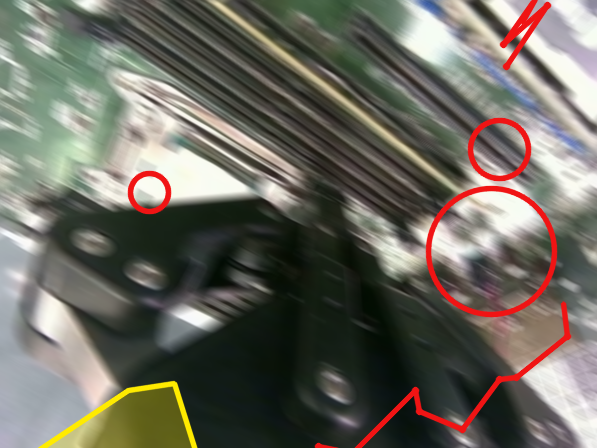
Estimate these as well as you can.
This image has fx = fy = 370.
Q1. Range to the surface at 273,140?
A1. 15.0cm

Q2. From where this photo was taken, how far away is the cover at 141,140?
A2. 15.2cm

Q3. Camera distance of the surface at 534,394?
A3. 8.6cm

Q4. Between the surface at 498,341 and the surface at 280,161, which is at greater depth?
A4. the surface at 498,341

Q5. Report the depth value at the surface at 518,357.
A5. 17.3cm

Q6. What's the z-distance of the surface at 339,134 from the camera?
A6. 14.4cm

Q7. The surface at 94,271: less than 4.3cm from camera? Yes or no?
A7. no

